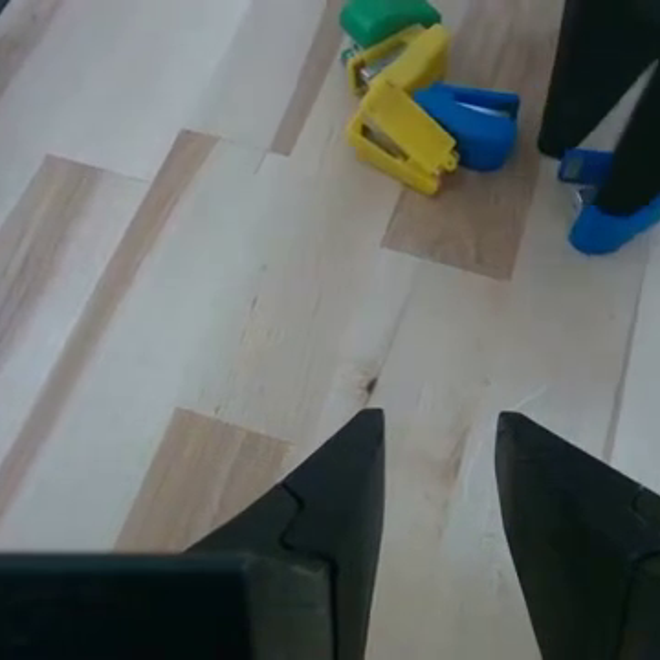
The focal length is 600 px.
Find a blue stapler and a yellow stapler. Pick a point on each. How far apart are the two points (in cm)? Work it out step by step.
Blue stapler: at (477, 112), depth ≈ 20.8 cm
Yellow stapler: at (398, 140), depth ≈ 20.4 cm
Gap in the image plane ≈ 3.0 cm
Depth gap = 20.8 - 20.4 = 0.4 cm
Straight-line distance = √(gap in the image plane² + depth gap²) = √(3.0² + 0.4²) = 3.0 cm
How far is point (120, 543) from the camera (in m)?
0.17
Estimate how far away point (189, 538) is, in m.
0.17
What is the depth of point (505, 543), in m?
0.17
